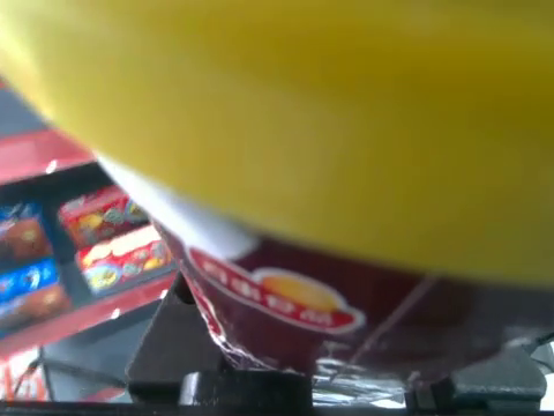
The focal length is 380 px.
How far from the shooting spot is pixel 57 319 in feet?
1.959

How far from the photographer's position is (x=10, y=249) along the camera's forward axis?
1.932ft

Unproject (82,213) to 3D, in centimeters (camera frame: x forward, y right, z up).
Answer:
(60.5, -31.1, -0.9)

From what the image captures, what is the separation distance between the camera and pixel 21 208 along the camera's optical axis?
1.904ft

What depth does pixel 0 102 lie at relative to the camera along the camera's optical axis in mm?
372

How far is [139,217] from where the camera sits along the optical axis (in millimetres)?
671

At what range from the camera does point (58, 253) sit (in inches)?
24.66

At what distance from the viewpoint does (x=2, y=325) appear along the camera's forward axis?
21.60 inches

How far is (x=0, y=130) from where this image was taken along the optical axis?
35.1 centimetres

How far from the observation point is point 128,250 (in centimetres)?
60.1
